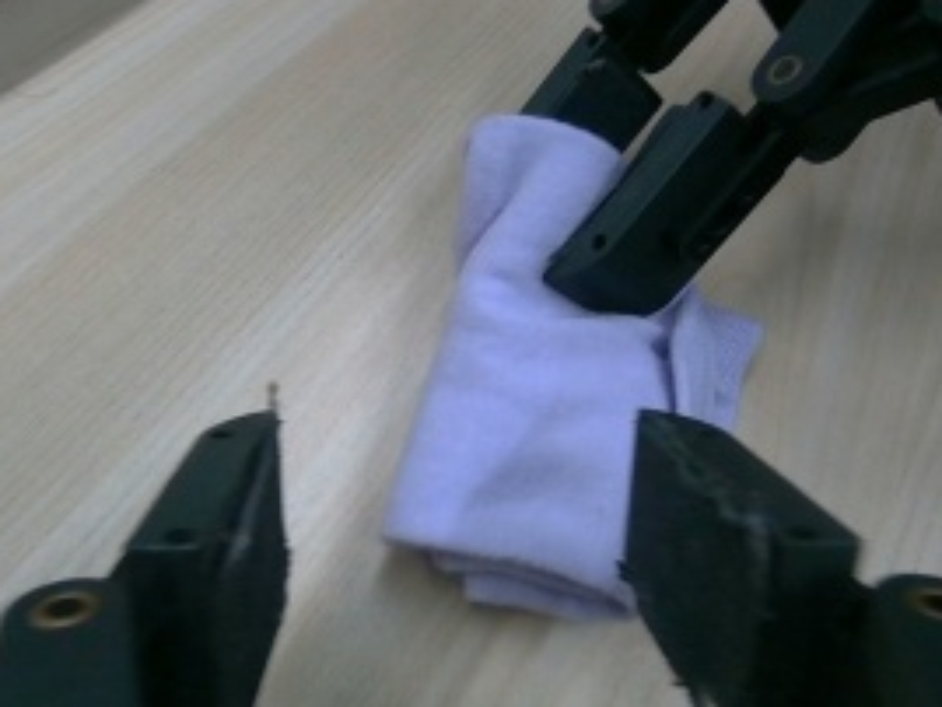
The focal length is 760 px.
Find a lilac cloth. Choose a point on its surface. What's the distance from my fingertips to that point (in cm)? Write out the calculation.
Where the fingertips would meet: at (464, 463), depth ≈ 11.4 cm
Lilac cloth: at (551, 369), depth ≈ 13.3 cm
Ahead = object depth - fingertip depth = 13.3 - 11.4 = 1.9 cm
Right of the fingertips ≈ 1.7 cm
Down from the fingertips ≈ -1.5 cm
Distance = sqrt(ahead^2 + right^2 + down^2) = sqrt(1.9^2 + 1.7^2 + (-1.5)^2) = 3.0 cm
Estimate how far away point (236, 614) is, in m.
0.078
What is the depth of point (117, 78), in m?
0.189
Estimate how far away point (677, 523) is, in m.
0.080
